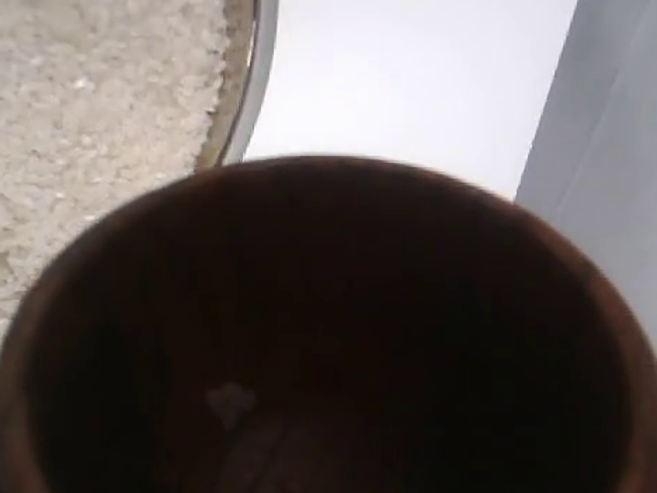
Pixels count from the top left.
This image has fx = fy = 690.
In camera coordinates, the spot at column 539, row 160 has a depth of 0.553 meters.
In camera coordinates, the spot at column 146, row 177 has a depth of 0.201 meters.
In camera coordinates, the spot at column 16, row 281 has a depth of 0.191 meters.
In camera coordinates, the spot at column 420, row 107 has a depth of 0.313 meters.
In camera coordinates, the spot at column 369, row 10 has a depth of 0.269 meters.
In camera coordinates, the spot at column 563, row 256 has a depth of 0.091 meters.
